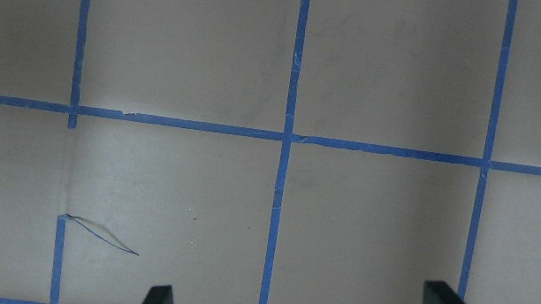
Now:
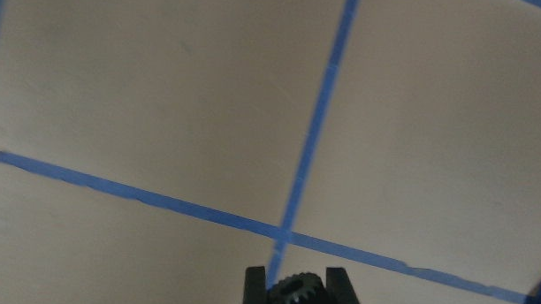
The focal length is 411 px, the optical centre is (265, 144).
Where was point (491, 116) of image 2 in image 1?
out of view
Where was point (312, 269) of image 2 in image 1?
[506, 183]
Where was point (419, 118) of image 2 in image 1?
out of view
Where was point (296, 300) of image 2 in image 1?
on the gripper
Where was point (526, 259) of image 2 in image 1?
out of view
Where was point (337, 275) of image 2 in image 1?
on the gripper
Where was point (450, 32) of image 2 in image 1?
out of view
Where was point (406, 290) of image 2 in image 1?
out of view
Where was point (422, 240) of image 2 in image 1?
out of view
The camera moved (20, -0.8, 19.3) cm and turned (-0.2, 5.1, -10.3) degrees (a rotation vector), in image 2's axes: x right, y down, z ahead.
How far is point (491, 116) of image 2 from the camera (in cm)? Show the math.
Match in image 1: out of view, so can't triangulate
Estimated depth ~ 33.9 cm
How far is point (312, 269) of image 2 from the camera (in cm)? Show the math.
Match in image 1: (506, 183)
Lens distortion: small
Without the rotation = (506, 183) rotated by (0.2, -5.1, 10.3) degrees = (449, 217)
Parallax in x = 449 - 312 = 137 px
Pixels from centre = 449 - 265 = 184 px
Depth = (focal length * move right - pixels from centre * move ahead) / parallax = (411 * 20 - 184 * 19.3) / 137 = (8220 - 3551.2) / 137 = 4668.8 / 137 = 34.1 cm
